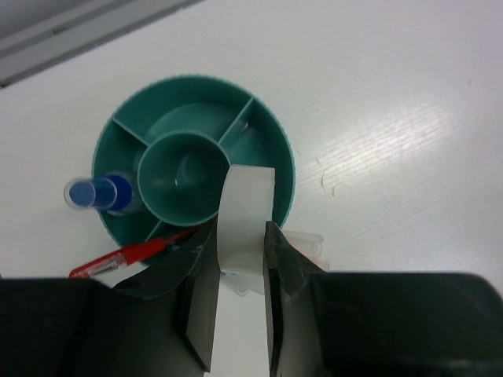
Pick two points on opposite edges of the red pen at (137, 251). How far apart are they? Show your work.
Physical size ~ 7.9 cm
Edge pixels: (69, 274), (183, 236)
Apparent size = sqrt((183 - 69)**2 + (274 - 236)**2) = 120 px
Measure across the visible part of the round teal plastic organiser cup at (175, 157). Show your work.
Physical size ~ 14.4 cm
Edge pixels: (93, 168), (287, 143)
Apparent size = sqrt((287 - 93)**2 + (168 - 143)**2) = 196 px
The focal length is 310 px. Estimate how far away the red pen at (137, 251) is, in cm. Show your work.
Depth = focal length * physical size / apparent size = 310 * 7.9 / 120 = 20.4 cm
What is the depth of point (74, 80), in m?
0.315
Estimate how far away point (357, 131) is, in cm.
31.5
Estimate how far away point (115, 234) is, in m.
0.226
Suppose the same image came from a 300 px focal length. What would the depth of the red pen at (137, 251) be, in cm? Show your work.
Depth = focal length * physical size / apparent size = 300 * 7.9 / 120 = 19.8 cm
